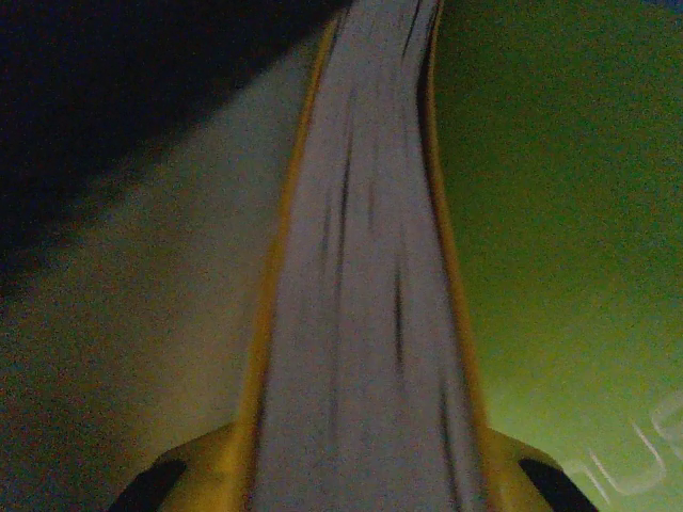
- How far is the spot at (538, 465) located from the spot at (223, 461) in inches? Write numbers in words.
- two inches
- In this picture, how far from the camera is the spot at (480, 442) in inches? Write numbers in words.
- three inches
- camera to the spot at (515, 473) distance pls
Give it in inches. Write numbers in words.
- two inches
